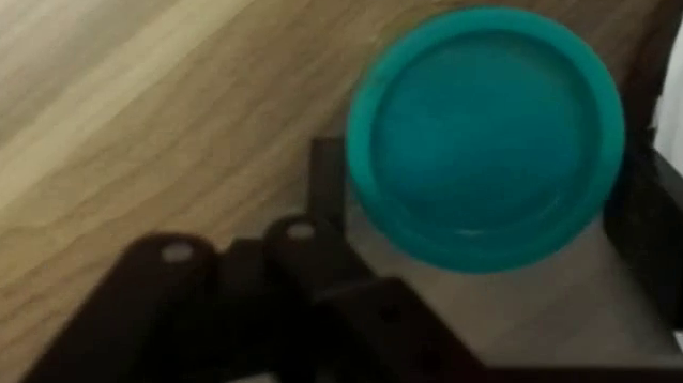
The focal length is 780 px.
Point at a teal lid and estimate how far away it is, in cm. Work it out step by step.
Position in the image: (487, 110)
Edges: (346, 139), (623, 139)
Size in pixels = 623 - 346 = 277 px
Actual size ≈ 5.1 cm
Depth = focal length × actual size / size in pixels = 780 × 5.1 / 277 = 14.4 cm
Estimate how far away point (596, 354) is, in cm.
21.2
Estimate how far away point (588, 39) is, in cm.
19.4
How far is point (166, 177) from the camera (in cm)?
19.8
